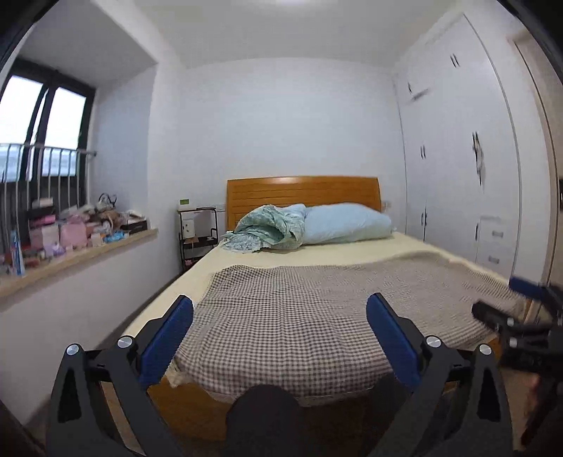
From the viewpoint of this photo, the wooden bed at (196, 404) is 0.38 m away.
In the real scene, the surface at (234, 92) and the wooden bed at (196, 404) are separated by 2.65 m, point to point.
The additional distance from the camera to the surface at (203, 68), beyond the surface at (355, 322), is 1.39 m.
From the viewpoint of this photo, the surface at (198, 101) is 2.02 m away.
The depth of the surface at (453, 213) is 1.45 m.
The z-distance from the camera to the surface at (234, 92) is 2.03 m.
